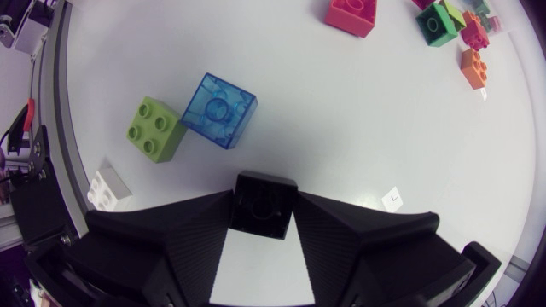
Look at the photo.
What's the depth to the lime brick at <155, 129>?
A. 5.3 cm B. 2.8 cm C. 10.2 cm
C
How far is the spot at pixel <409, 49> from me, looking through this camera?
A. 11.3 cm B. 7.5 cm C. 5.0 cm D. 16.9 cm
A
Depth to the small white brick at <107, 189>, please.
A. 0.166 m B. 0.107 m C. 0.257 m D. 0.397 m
B
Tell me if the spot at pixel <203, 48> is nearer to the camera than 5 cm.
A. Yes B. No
B
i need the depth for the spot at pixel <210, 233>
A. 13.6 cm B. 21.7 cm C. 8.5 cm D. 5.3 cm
C
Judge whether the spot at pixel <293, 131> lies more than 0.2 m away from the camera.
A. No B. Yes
A
